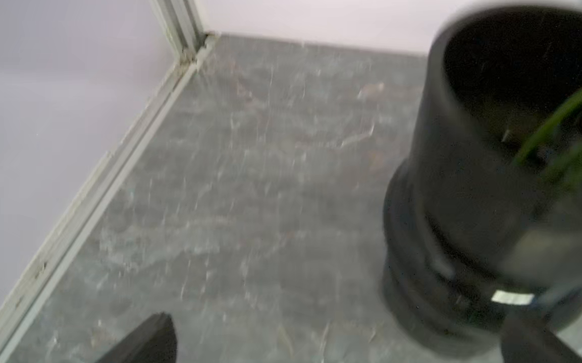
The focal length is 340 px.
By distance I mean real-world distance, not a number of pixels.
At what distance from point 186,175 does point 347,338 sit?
0.192 meters

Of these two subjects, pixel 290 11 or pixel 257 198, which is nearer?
pixel 257 198

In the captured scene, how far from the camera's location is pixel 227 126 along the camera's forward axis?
0.354m

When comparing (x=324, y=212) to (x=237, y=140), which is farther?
(x=237, y=140)

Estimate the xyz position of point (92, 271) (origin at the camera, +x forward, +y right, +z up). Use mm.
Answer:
(291, -150, -62)

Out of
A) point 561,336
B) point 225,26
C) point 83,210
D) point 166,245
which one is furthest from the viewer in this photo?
point 225,26

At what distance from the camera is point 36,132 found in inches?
12.57

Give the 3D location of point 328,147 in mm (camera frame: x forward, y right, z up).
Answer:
(324, 37, 31)

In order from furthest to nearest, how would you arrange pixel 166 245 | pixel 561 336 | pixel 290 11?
pixel 290 11 → pixel 166 245 → pixel 561 336

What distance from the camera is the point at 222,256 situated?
0.282 meters

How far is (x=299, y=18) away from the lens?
0.431 metres

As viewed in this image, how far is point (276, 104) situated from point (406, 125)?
5.41 inches

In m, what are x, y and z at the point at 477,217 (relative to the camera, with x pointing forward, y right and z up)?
(0.106, 0.061, -0.011)

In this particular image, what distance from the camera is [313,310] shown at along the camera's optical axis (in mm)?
252

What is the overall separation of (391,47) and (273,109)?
0.167 meters

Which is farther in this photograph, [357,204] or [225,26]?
[225,26]

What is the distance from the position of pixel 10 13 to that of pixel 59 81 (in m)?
0.061

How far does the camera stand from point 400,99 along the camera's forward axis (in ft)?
1.133

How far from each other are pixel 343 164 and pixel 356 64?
0.450 ft

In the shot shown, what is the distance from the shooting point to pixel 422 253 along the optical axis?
16.1cm

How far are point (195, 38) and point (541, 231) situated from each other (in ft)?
1.507

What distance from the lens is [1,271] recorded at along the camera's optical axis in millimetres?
316

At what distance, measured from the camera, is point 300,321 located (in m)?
0.249
